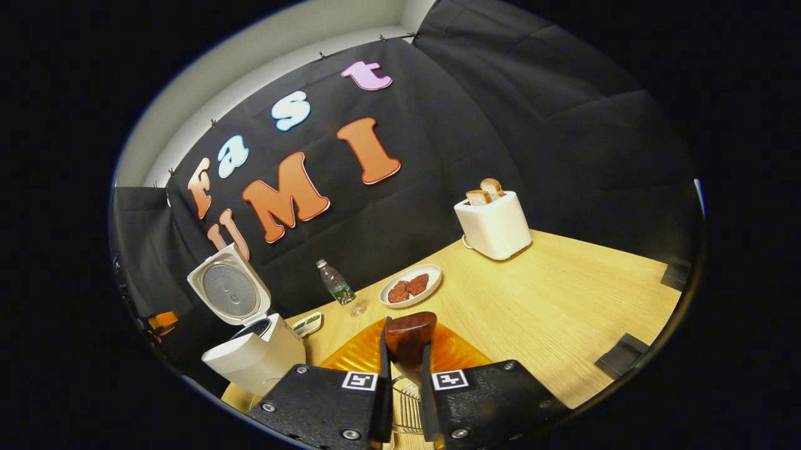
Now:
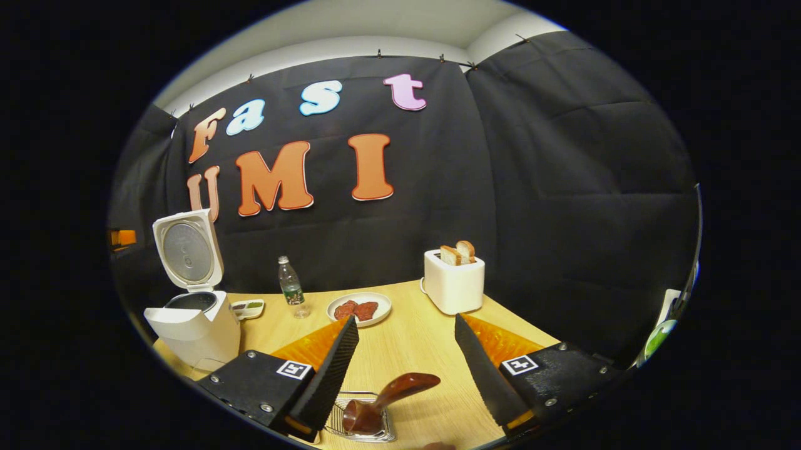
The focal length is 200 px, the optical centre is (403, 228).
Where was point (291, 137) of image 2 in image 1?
[283, 154]
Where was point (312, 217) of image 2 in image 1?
[335, 216]
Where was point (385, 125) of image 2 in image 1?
[364, 110]
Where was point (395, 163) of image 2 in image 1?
[390, 138]
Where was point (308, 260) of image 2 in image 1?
[347, 258]
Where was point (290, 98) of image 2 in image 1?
[263, 122]
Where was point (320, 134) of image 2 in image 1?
[308, 140]
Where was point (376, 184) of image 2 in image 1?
[381, 163]
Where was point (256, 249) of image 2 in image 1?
[295, 267]
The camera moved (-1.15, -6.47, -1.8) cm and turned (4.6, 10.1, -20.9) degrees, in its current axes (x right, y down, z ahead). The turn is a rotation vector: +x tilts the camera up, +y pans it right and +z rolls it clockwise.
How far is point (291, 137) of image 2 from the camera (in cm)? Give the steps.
Match in image 1: (283, 154)
Lens distortion: too large to triangulate
Estimated depth ≈ 66.2 cm
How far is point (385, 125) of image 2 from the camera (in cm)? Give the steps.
Match in image 1: (364, 110)
Lens distortion: too large to triangulate
Estimated depth ≈ 73.6 cm
